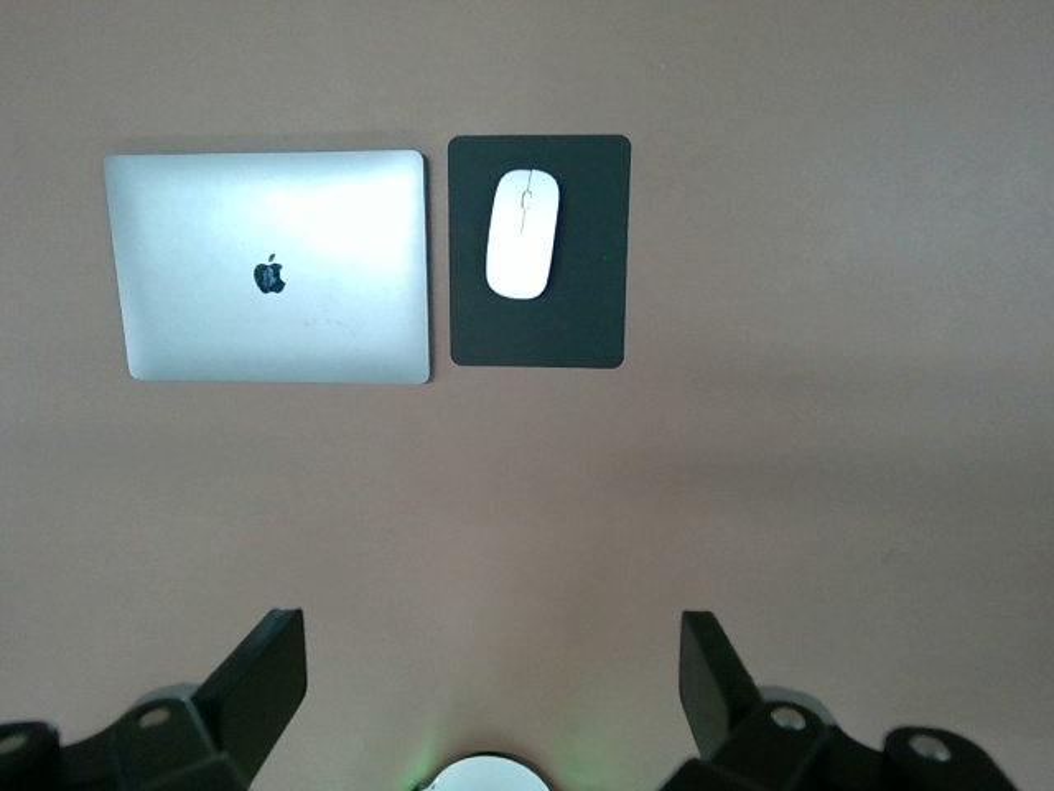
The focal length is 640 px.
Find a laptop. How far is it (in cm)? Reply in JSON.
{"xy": [272, 267], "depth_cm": 59.9}
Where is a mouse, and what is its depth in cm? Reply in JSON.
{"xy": [524, 210], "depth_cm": 56.7}
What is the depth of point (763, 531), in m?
0.627
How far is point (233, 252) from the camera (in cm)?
59.9
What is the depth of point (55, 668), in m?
0.707
